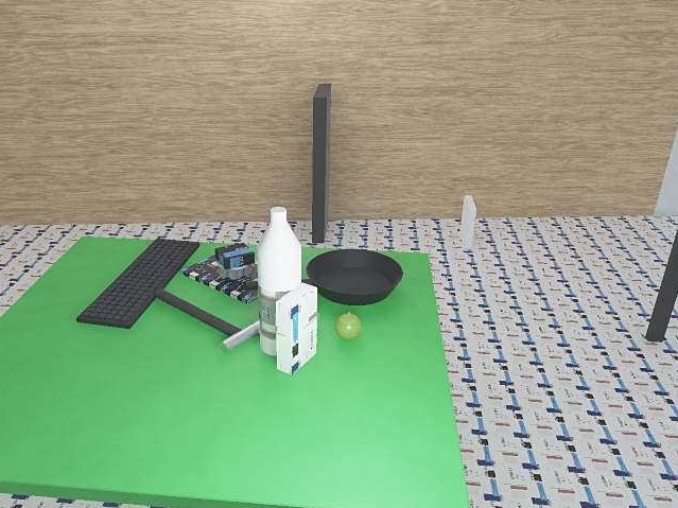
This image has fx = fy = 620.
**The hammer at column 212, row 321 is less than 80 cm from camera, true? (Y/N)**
N

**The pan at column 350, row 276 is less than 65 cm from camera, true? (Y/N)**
N

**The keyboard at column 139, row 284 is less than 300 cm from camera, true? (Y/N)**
Y

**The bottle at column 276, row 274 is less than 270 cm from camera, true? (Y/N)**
Y

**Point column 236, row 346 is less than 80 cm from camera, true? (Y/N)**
N

